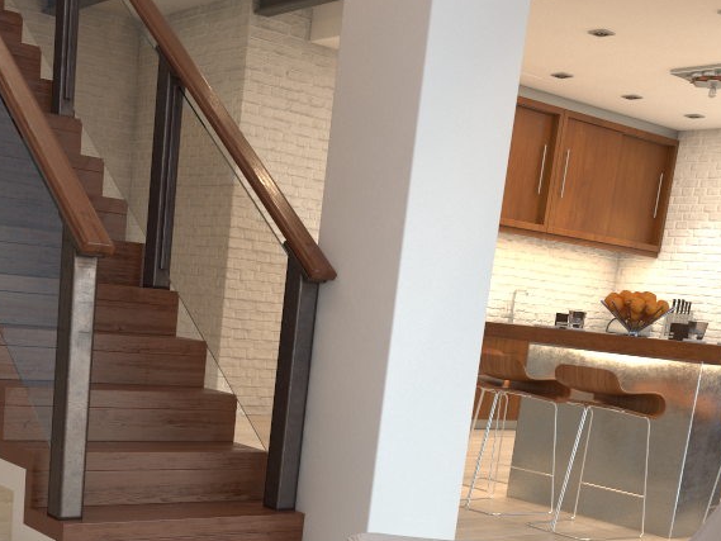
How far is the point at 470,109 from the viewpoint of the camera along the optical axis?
13.1ft

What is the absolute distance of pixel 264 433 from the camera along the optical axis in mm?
4187

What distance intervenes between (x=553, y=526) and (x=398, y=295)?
6.04ft

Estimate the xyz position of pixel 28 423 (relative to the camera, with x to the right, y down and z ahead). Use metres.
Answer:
(-1.17, 0.52, 3.84)

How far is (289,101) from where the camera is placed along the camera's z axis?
885 centimetres

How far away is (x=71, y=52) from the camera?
560 cm

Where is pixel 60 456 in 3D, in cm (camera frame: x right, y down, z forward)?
(-96, 57, 345)

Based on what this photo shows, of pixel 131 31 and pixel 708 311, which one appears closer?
pixel 131 31

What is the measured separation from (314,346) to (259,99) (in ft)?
15.9

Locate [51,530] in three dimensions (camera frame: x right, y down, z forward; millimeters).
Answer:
(-1001, 816, 3450)

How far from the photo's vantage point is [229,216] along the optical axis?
4486mm

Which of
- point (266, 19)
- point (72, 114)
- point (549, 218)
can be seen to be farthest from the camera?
point (549, 218)

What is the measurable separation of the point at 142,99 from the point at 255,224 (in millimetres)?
1057

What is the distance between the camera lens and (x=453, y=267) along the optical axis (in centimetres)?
398

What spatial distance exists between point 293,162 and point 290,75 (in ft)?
2.02

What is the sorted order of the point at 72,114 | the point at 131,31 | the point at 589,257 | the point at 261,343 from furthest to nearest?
1. the point at 589,257
2. the point at 72,114
3. the point at 131,31
4. the point at 261,343

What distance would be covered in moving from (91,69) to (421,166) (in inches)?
87.8

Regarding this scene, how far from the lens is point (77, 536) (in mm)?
3425

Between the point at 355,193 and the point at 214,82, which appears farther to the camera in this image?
the point at 214,82

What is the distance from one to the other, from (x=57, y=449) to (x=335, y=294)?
1151 mm

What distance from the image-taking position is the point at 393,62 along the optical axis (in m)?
3.95

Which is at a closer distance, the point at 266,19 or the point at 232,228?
the point at 232,228

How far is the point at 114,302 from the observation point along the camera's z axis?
462 centimetres
